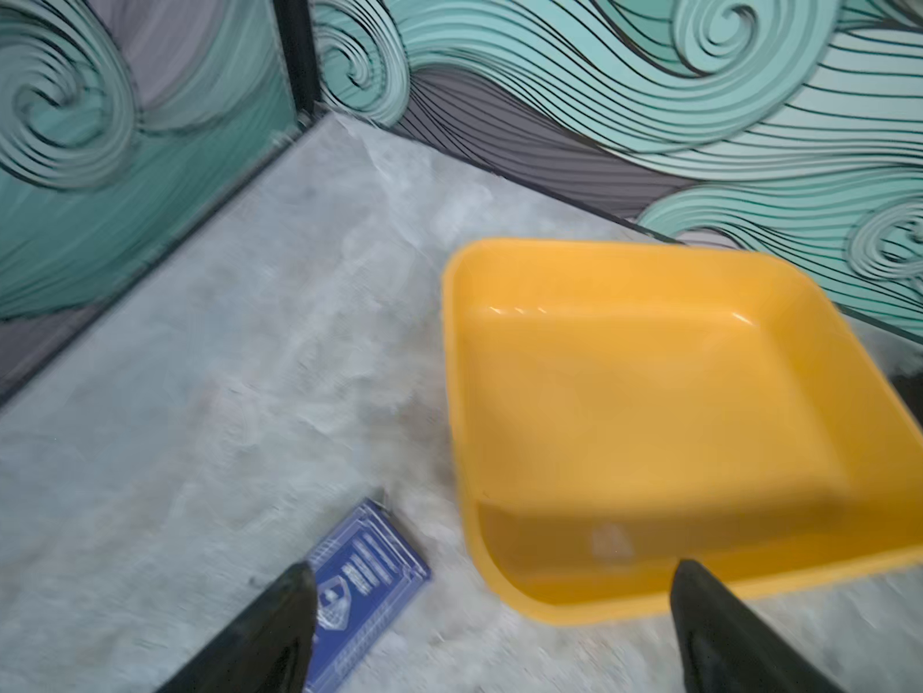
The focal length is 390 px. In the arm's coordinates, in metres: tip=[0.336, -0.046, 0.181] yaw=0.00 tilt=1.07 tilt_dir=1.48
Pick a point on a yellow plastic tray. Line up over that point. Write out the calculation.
Yellow plastic tray: pixel (679, 414)
Going straight down, the gripper lands at: (441, 610)
Gap right in the picture ≈ 0.197 m
Gap up in the picture ≈ 0.138 m
Picture right, in the arm's axes = (cos(yaw), sin(yaw)) = (cos(0.00), sin(0.00)) = (1.000, 0.000)
Picture up, in the arm's axes = (-sin(yaw), cos(yaw)) = (0.000, 1.000)
Move = gap right · picture right + gap up · picture up = 0.197 · (1.000, 0.000) + 0.138 · (0.000, 1.000) = (0.197, 0.138) m
Goal = tip + move = (0.336, -0.046) + (0.197, 0.138) = (0.533, 0.092) m
Distance to move = √(0.197² + 0.138²) = 0.241 m
Already lined up (within 0.02 m)? 0.241 ≥ 0.02, so no
